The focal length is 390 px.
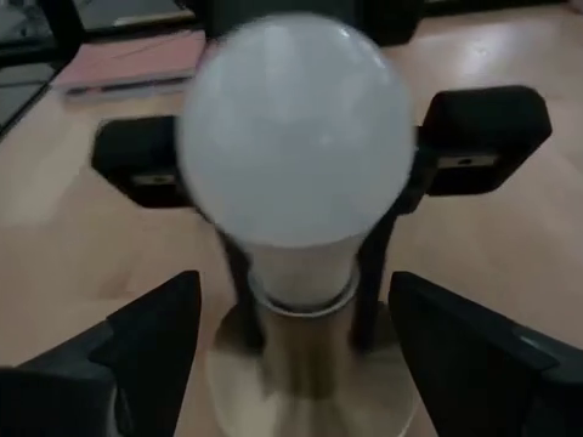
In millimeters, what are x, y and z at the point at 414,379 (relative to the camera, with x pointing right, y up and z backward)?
(29, -38, -96)

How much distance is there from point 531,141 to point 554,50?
0.370 meters

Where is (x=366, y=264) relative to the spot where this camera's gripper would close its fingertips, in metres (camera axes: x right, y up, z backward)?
(0.028, 0.001, -0.049)

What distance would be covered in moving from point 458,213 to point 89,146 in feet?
1.044

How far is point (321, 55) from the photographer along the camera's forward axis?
0.083 metres

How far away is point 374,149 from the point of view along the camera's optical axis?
0.285 ft

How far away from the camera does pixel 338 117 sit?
0.083 metres

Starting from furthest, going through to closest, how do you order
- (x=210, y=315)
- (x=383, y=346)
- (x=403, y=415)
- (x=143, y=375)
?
1. (x=210, y=315)
2. (x=383, y=346)
3. (x=403, y=415)
4. (x=143, y=375)

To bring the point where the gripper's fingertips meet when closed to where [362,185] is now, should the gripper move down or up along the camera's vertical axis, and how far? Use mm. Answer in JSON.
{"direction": "up", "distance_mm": 26}

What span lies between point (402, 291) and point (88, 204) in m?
0.270

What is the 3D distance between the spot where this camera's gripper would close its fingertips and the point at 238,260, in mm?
57

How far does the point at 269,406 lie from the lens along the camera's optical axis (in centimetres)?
18.0

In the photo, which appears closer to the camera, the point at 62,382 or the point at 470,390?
the point at 62,382

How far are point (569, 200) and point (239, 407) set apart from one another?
24.1 cm

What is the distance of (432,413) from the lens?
8.8 cm

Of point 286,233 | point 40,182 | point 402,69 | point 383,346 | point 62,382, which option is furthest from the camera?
point 402,69

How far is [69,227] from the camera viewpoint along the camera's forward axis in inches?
10.94

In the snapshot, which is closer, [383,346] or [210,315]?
[383,346]

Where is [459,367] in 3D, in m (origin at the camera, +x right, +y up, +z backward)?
(0.032, -0.028, -0.078)

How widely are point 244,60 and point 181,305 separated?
0.056 meters

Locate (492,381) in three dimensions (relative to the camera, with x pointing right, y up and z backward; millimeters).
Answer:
(33, -27, -69)

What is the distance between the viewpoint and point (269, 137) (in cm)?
8.3

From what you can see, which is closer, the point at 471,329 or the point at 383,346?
the point at 471,329

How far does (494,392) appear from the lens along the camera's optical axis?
6.8 centimetres

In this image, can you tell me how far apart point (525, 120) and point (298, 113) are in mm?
109

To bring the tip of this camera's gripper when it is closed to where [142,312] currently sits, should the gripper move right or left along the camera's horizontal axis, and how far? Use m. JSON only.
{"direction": "left", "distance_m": 0.031}

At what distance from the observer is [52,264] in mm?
252
